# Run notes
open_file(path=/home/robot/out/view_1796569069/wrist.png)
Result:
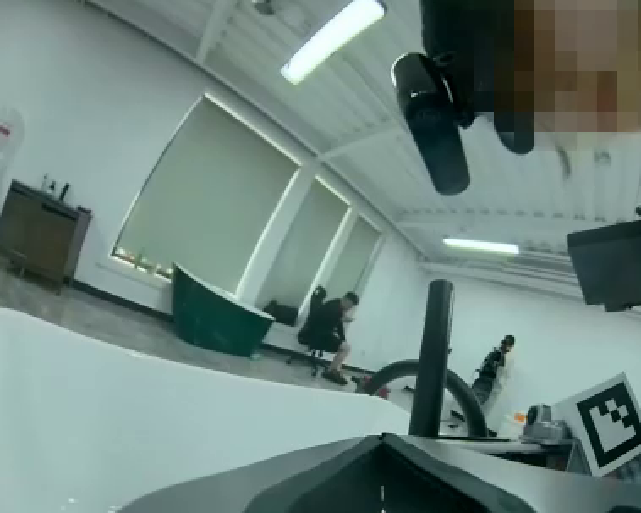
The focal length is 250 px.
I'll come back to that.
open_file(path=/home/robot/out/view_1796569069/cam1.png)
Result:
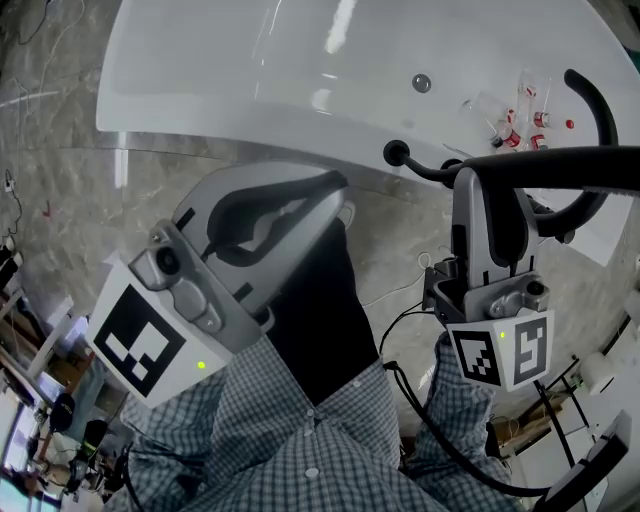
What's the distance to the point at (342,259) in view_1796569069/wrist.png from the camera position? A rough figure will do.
435 cm.
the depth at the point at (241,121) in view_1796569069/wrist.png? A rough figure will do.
346 cm.
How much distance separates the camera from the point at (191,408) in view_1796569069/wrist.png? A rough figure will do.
63 cm.
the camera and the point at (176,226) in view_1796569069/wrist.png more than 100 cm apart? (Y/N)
Y.
